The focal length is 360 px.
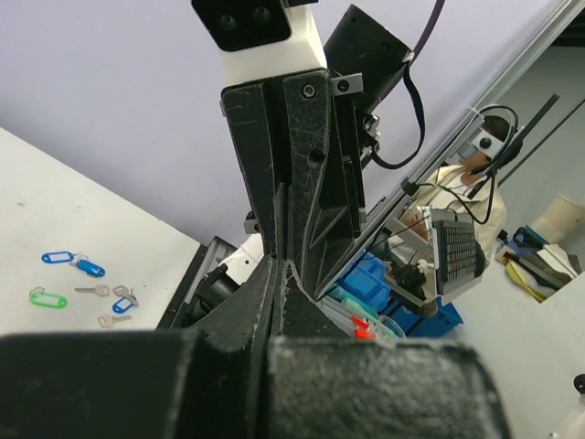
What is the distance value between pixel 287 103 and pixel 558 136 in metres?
4.094

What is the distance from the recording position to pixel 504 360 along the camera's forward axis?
224.9 cm

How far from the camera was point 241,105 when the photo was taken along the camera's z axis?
183mm

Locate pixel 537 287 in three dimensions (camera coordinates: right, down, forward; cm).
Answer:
(166.7, 43.2, 239.5)

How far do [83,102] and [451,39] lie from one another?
0.782m

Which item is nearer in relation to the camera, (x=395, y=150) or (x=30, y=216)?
(x=30, y=216)

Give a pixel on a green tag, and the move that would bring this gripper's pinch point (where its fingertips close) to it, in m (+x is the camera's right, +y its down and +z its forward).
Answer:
[46, 298], offset (-0.363, 0.096, 0.385)

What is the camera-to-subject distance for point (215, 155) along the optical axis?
82.7 centimetres

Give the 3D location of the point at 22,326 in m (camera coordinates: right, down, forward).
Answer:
(-0.367, 0.140, 0.486)

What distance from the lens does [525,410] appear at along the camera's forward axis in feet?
6.505

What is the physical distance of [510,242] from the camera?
2.806 metres

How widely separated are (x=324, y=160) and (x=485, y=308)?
2.845 meters

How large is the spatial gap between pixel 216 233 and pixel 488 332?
229.4 centimetres

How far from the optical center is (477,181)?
651mm

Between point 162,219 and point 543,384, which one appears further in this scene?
point 543,384

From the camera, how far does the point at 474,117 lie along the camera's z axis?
0.731m

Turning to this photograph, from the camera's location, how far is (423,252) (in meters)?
0.901

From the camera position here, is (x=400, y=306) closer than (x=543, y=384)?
Yes
